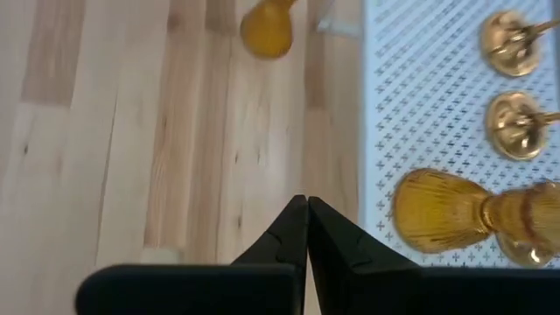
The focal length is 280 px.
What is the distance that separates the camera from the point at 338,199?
36.1cm

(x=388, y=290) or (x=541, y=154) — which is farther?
(x=541, y=154)

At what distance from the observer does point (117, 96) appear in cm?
31.2

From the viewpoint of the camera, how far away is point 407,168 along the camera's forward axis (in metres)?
0.23

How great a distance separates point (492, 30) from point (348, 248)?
311mm

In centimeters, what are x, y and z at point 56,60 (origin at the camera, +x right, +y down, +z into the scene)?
(-24.0, -10.5, 30.1)

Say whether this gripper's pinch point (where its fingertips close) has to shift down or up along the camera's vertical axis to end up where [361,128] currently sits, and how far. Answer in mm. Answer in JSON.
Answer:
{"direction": "up", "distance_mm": 43}

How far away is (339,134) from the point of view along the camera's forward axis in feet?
1.22

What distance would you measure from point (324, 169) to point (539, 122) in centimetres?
21.3

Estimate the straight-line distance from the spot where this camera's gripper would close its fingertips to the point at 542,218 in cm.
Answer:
13.5

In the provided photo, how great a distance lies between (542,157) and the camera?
263 millimetres

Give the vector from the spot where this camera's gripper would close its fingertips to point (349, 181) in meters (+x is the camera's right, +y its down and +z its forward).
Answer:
(0.079, 0.012, 0.259)

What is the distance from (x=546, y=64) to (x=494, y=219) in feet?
0.70

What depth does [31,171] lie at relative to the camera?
0.932ft

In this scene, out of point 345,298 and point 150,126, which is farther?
point 150,126

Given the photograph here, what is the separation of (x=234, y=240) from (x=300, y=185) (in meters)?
0.10

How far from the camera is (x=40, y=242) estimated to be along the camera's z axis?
279 mm

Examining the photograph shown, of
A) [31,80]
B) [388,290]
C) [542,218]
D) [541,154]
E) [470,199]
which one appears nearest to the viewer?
[388,290]

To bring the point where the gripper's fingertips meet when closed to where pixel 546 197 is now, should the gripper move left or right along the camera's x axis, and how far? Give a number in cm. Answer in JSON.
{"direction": "right", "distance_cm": 13.4}

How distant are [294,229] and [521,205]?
0.523 feet

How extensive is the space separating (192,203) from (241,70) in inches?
6.71

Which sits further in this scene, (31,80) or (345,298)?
(31,80)

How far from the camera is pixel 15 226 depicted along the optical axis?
0.28 meters

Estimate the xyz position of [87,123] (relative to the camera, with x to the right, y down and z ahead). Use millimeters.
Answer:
(-206, -37, 302)

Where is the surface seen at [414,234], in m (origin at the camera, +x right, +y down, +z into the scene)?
(0.102, 0.058, 0.215)

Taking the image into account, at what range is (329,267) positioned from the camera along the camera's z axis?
0.07 m

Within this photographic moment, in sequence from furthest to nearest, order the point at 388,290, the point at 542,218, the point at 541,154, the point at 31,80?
the point at 31,80, the point at 541,154, the point at 542,218, the point at 388,290
